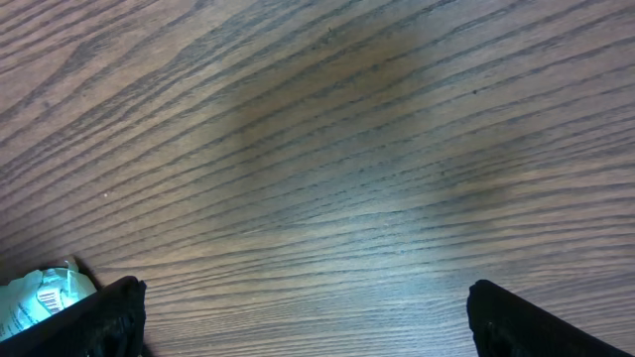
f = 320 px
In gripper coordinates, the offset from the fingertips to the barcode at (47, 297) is 169 mm to the left, 81 mm down and 78 mm forward.
